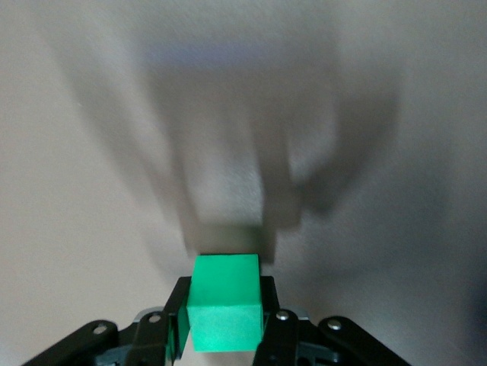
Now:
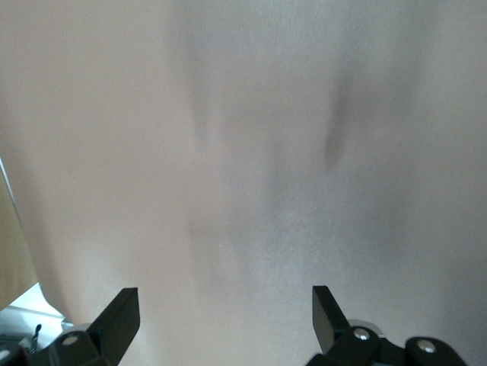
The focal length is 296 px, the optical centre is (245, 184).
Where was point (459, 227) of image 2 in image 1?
[322, 21]
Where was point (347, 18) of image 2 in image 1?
out of view
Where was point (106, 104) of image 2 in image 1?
out of view
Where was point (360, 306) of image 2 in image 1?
[229, 213]
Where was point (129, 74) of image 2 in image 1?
out of view
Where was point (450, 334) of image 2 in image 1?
[369, 220]
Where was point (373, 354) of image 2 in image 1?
on the gripper
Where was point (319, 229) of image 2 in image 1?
[112, 97]
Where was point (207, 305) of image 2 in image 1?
[34, 268]
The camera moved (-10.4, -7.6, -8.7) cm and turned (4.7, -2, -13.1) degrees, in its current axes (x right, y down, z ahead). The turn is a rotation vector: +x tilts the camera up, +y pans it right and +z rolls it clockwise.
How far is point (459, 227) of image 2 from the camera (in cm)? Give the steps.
Same point in image 1: (322, 21)
Lens distortion: small
Corrected for the turn = (322, 21) rotated by (-4.7, 2, 13.1) degrees = (361, 71)
Parallax in y = 71 - 227 = -156 px
Pixels from centre = 71 - 184 = -113 px
Depth = (focal length · move down - pixels from centre · move ahead) / parallax = (296 · (-7.6) - (-113) · (-8.7)) / (-156) = (-2249.6 - 983.1) / (-156) = -3232.7 / (-156) = 20.7 cm
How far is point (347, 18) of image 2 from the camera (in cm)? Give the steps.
Same point in image 1: out of view, so can't triangulate
Depth by eye ≈ 17.3 cm
